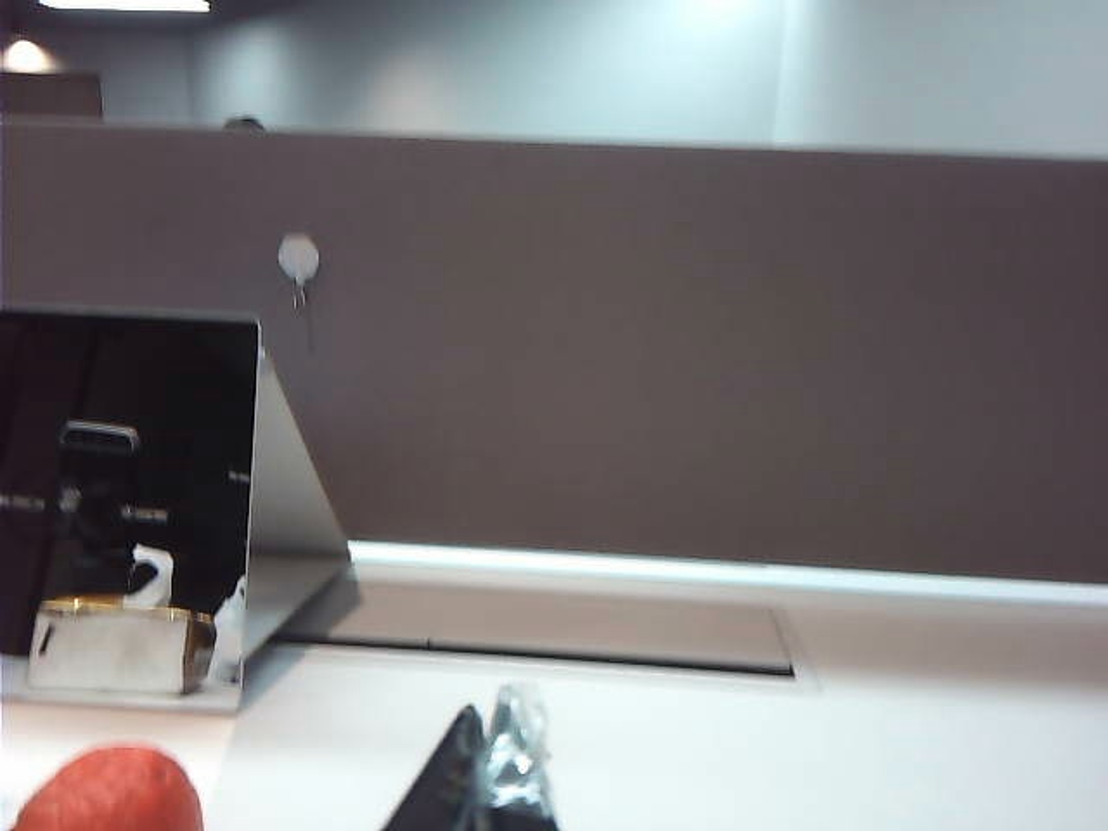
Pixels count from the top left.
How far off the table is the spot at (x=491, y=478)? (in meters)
about 0.082 m
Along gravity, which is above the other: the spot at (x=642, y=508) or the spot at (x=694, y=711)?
the spot at (x=642, y=508)
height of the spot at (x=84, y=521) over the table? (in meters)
about 0.102 m
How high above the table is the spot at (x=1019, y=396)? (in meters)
about 0.174 m
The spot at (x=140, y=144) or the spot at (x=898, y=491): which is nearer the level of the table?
the spot at (x=898, y=491)
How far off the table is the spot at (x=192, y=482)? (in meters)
about 0.128 m
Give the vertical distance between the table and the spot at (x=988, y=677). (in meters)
about 0.000 m
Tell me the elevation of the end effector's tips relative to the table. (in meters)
about 0.233 m
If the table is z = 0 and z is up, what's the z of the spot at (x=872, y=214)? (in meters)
about 0.303 m
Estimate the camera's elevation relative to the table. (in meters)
about 0.293 m
